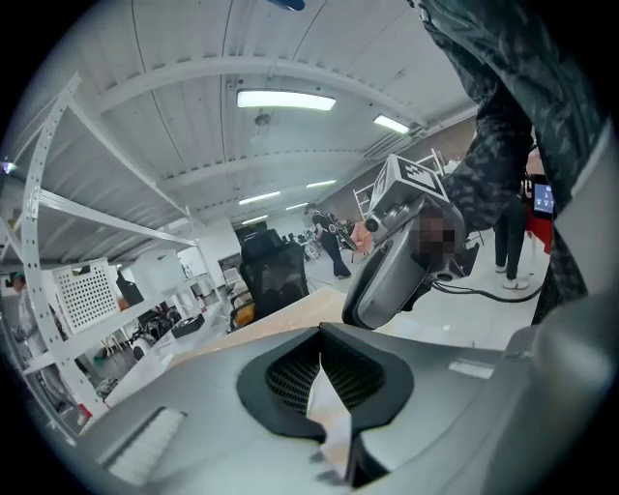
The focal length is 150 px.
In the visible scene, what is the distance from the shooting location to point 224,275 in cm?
436.1

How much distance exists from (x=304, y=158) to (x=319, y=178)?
1489mm

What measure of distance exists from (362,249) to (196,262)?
5.110 m

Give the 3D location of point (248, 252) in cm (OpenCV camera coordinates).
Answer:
(-46.9, 3.1, 102.5)

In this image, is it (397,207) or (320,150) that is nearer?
(397,207)

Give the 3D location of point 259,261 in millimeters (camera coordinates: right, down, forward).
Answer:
(-379, 94, 1025)

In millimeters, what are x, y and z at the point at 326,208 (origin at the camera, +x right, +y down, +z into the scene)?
(551, -1510, 5321)

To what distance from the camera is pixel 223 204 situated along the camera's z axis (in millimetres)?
4051

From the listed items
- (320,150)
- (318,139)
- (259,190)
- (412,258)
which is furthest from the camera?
(259,190)

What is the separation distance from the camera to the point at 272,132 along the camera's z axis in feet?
6.702

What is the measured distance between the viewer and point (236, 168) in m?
2.435

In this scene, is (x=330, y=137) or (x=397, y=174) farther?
(x=330, y=137)

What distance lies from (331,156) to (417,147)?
7.735 feet

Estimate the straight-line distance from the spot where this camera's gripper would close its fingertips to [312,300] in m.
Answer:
0.527

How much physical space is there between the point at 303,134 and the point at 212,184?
2.227m

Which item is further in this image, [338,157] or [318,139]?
[338,157]

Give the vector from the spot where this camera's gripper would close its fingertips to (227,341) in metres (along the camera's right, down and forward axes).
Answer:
(-0.331, 0.306, 0.350)

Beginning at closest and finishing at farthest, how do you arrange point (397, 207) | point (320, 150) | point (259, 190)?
1. point (397, 207)
2. point (320, 150)
3. point (259, 190)

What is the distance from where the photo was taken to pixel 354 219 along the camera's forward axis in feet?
15.894

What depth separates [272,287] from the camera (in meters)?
1.015

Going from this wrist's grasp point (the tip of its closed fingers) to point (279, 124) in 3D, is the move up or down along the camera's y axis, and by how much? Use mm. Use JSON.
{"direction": "up", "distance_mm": 2045}

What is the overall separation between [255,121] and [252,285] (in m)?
1.789

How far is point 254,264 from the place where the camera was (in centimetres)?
103.0

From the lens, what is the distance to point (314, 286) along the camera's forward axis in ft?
10.107

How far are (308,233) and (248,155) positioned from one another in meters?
3.056

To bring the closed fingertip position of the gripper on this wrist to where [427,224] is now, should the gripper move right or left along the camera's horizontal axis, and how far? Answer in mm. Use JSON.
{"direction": "right", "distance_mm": 99}

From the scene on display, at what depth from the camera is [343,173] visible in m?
4.617
